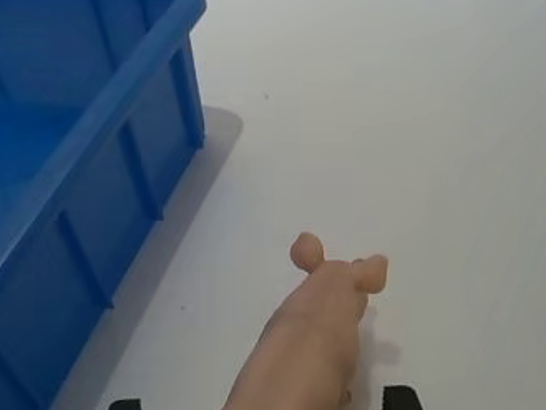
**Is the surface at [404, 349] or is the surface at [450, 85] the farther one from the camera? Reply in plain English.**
The surface at [450, 85] is the more distant one.

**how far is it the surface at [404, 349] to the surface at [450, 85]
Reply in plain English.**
Roughly 6.0 inches.

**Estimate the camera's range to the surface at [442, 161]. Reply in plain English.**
11.4 inches.

